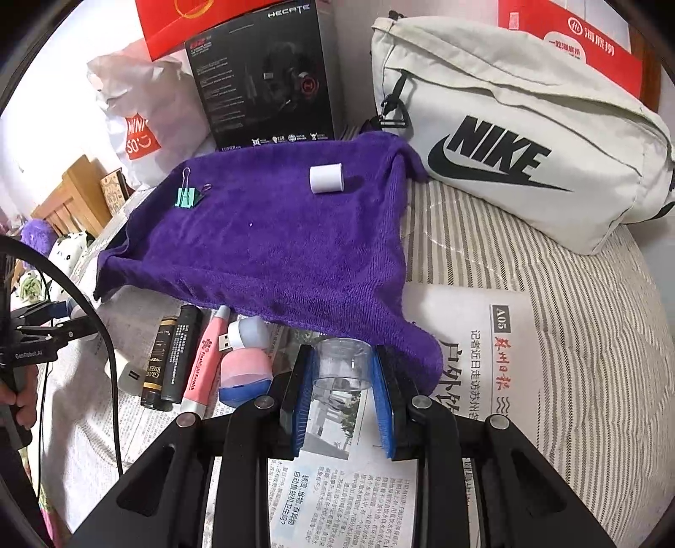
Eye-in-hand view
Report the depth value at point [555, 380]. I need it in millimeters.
Estimated at 124 mm.
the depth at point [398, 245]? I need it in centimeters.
That's 16.8 cm.
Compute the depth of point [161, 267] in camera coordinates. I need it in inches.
I'd say 6.9 in.
